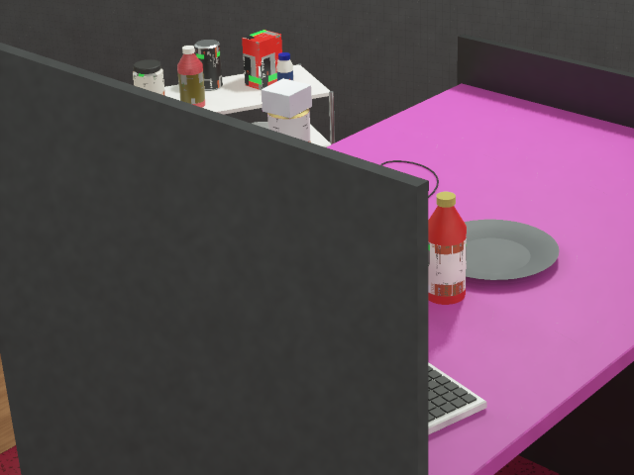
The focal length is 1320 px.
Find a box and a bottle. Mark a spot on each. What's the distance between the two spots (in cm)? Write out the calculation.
Box: at (286, 98), depth: about 225.9 cm
Bottle: at (447, 252), depth: about 204.7 cm
Gap across the image: about 36.6 cm
Depth gap = 225.9 - 204.7 = 21.2 cm
Total distance = sqrt(gap across the image^2 + depth gap^2) = sqrt(36.6^2 + 21.2^2) = 42.3 cm
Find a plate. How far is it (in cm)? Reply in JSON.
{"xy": [507, 249], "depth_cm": 223.9}
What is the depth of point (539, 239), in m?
2.248
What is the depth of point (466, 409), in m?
1.807
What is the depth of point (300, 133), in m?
2.302
